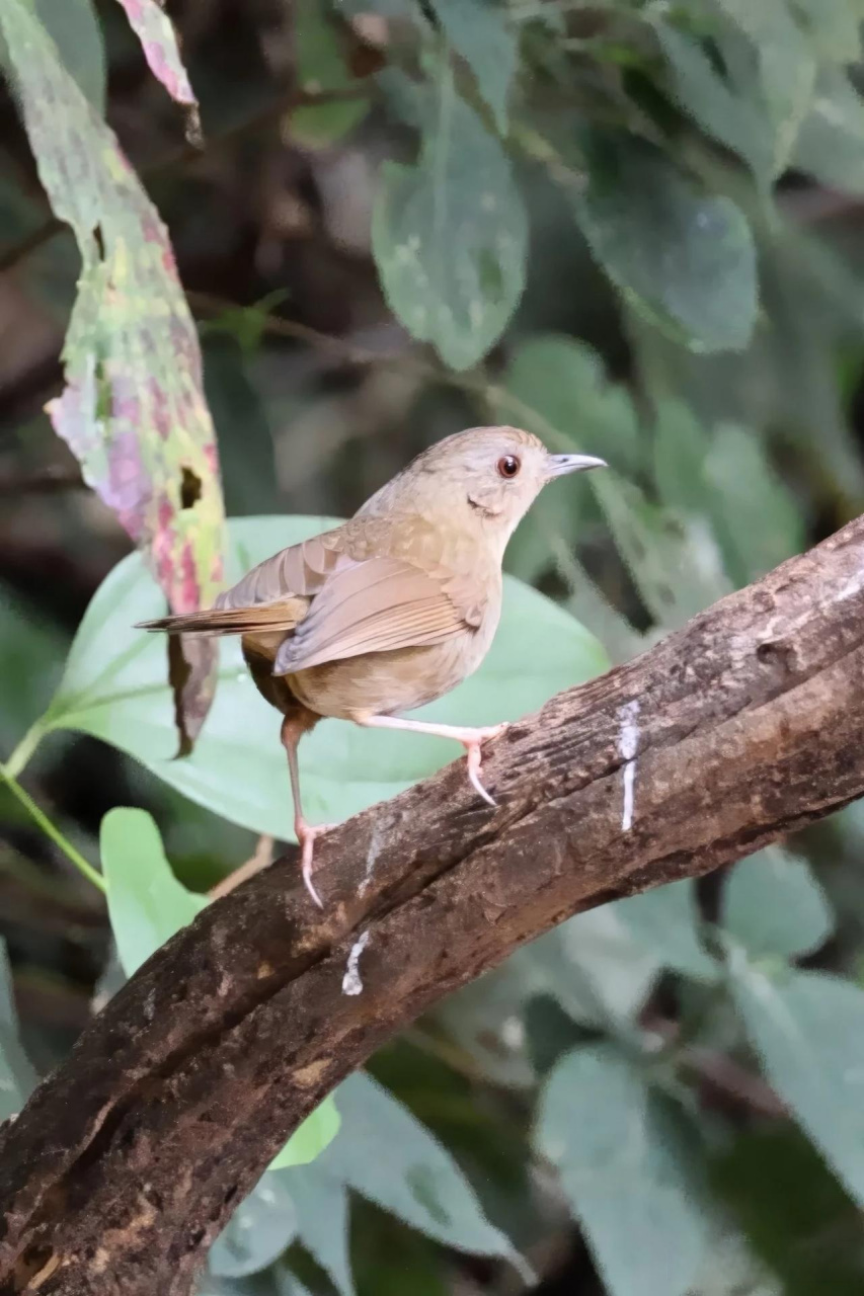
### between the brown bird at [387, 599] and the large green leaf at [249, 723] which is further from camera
large green leaf

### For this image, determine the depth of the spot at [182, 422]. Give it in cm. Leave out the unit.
42.8

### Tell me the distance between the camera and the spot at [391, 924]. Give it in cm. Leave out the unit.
42.2

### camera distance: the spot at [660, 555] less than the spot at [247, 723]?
no

